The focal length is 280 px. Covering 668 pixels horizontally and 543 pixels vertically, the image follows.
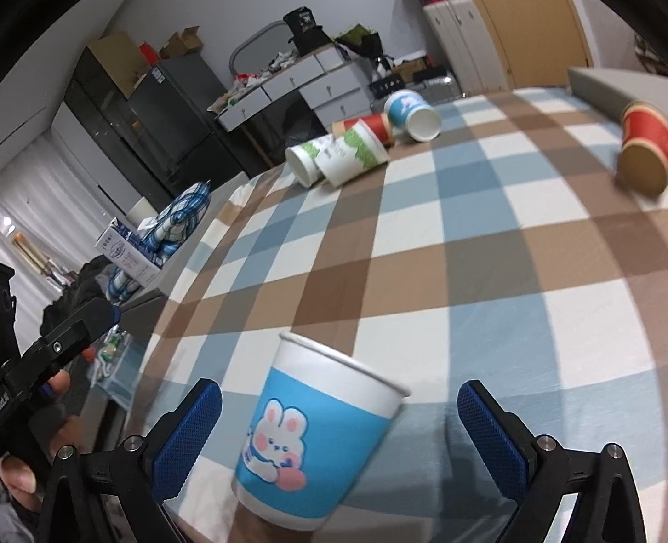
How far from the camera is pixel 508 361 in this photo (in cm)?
12.6

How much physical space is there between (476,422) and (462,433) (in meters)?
0.04

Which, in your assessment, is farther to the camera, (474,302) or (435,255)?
(435,255)

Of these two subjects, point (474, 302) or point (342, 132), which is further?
point (342, 132)

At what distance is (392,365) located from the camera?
0.530ft

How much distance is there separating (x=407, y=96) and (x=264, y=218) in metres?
0.29

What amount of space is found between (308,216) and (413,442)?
297mm

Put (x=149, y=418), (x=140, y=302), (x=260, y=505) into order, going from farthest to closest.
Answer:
(x=140, y=302) → (x=149, y=418) → (x=260, y=505)

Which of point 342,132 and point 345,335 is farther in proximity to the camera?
point 342,132

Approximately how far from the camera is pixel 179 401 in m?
0.24

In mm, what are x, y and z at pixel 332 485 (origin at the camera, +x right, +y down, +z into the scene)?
(-1, 98, 104)

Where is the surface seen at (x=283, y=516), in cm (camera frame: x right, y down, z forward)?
(-2.6, 11.6, 9.7)

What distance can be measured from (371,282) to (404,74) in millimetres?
1435

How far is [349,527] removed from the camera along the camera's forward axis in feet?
0.33

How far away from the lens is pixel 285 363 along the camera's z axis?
0.12m

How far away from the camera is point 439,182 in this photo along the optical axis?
0.27 m

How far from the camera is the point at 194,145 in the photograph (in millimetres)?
1804

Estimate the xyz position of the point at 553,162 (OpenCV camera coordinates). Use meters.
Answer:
(0.219, -0.118, 0.208)

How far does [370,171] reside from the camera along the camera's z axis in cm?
36.8

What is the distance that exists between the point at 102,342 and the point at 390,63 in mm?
2078

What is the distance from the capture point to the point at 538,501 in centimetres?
3.5

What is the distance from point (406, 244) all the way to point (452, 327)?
0.302 feet

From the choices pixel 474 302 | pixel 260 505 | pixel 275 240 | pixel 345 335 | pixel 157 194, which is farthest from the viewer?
pixel 157 194
